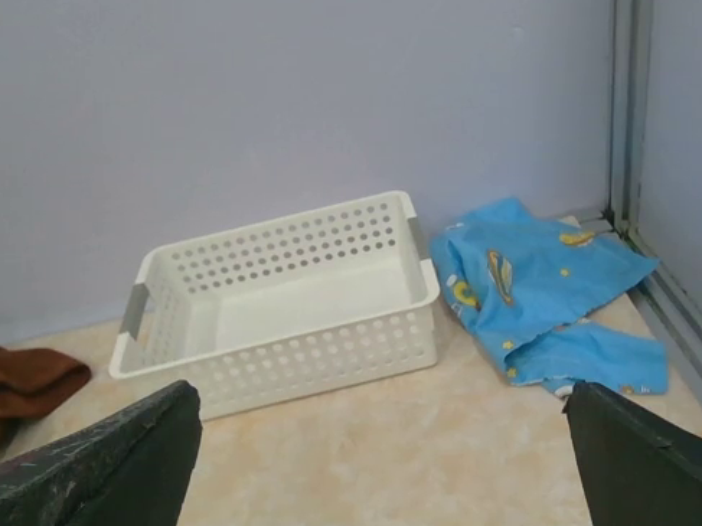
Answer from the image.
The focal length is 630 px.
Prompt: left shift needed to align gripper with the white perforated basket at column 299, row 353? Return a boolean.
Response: True

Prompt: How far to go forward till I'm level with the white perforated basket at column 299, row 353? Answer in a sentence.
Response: The remaining forward travel before the fingers are even with the white perforated basket at column 299, row 353 is 24.2 cm.

